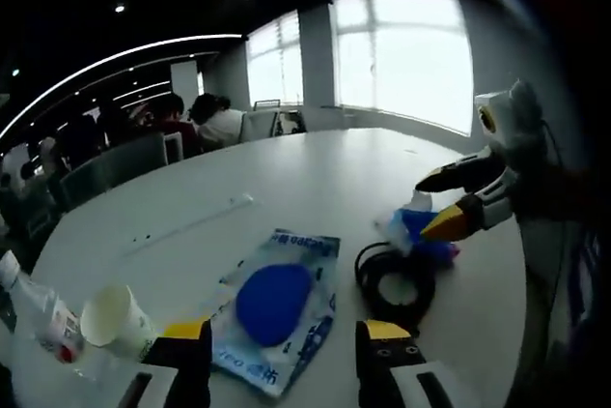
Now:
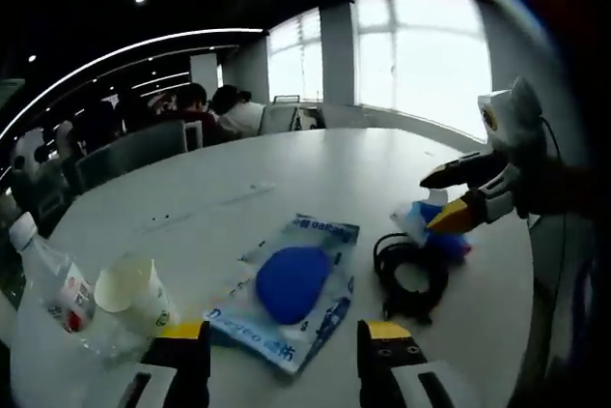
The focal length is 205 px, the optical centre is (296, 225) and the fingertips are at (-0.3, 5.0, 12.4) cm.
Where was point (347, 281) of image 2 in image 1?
[329, 299]
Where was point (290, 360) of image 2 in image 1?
[273, 383]
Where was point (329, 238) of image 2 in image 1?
[308, 253]
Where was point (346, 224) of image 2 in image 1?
[324, 237]
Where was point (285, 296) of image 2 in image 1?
[266, 317]
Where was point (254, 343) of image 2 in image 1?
[236, 368]
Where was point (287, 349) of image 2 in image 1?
[271, 372]
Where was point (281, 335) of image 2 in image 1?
[263, 359]
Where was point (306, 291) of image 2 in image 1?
[287, 310]
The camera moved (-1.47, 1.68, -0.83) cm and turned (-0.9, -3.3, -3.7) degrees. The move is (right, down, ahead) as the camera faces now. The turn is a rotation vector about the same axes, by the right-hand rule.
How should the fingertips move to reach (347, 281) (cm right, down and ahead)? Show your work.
Same point in image 1: (329, 299)
Lens distortion: too large to triangulate
Estimated depth: about 22.5 cm
Right of the camera: about 5.9 cm
Down from the camera: about 6.4 cm
From the fingertips = (right, down, depth) - fingertips = (5.9, 6.4, 22.5) - (-0.3, 5.0, 12.4) = (6.2, 1.4, 10.1) cm
Between the fingers? no
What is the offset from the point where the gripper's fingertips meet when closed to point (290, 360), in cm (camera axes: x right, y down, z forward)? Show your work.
Same point in image 1: (273, 383)
Lens distortion: too large to triangulate
Estimated depth: about 15.2 cm
Right of the camera: about -0.6 cm
Down from the camera: about 11.8 cm
From the fingertips = (right, down, depth) - fingertips = (-0.6, 11.8, 15.2) - (-0.3, 5.0, 12.4) = (-0.3, 6.8, 2.8) cm
Between the fingers? no
